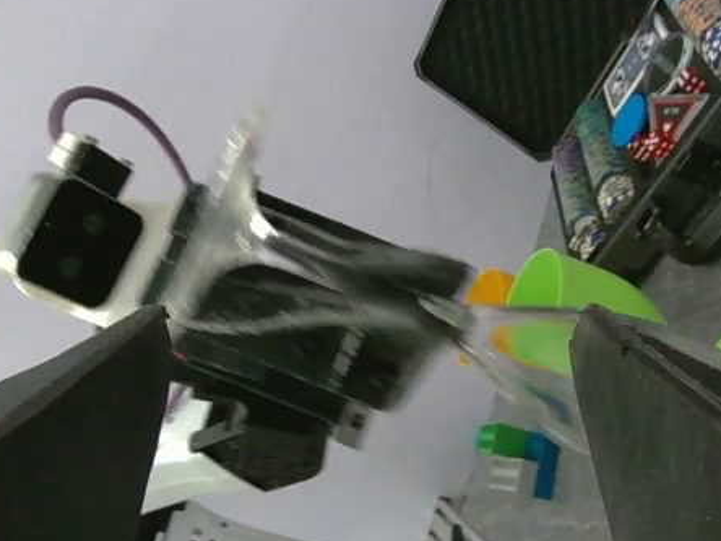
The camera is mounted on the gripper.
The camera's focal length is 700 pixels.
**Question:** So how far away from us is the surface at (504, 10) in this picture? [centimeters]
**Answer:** Roughly 76.9 cm

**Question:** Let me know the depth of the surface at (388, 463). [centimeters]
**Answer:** Roughly 95.3 cm

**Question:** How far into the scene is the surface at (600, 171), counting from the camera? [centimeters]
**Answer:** Roughly 64.4 cm

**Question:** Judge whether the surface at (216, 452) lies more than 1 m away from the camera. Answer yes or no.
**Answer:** No

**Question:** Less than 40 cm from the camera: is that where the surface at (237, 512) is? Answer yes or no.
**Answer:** No

